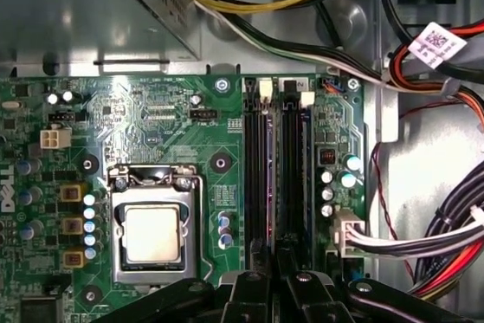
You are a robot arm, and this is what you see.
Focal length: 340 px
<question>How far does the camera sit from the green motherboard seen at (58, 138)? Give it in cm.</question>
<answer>Relative to the camera, the green motherboard seen at (58, 138) sits at a depth of 18.2 centimeters.</answer>
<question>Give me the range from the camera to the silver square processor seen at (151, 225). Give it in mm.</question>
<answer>The z-distance from the camera to the silver square processor seen at (151, 225) is 188 millimeters.</answer>
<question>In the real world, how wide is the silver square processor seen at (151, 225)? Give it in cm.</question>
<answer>Measured across, the silver square processor seen at (151, 225) comes to 3.0 centimeters.</answer>
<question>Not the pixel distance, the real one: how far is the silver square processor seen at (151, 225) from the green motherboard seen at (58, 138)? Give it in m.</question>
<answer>The silver square processor seen at (151, 225) and the green motherboard seen at (58, 138) sit about 0.068 meters from each other.</answer>
